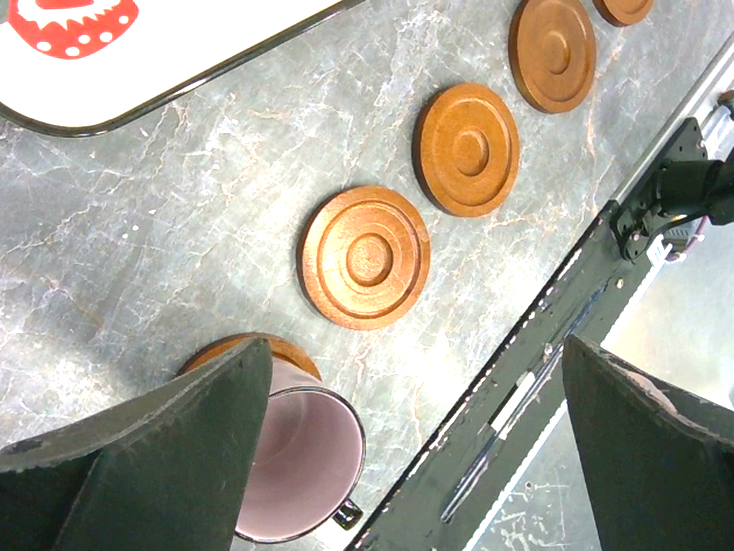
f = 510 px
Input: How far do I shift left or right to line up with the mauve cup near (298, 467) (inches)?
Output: 3.1 left
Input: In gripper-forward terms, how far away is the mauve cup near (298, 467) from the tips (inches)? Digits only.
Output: 1.5
